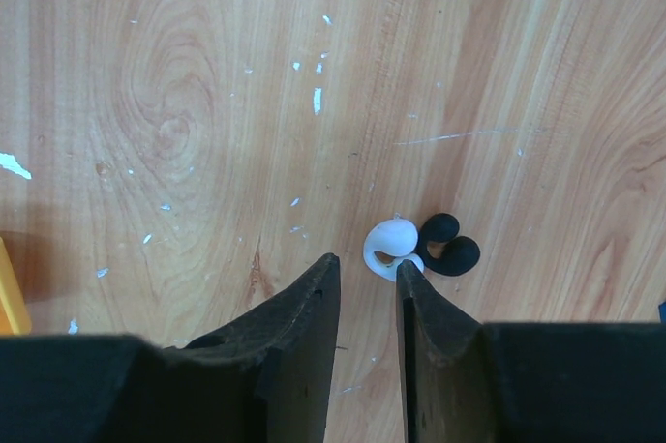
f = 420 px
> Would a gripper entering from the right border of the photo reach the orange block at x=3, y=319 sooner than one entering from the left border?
No
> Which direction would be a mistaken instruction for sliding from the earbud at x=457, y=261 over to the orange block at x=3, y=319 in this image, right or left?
Right
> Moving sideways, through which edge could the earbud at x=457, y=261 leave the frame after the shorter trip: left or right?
Right
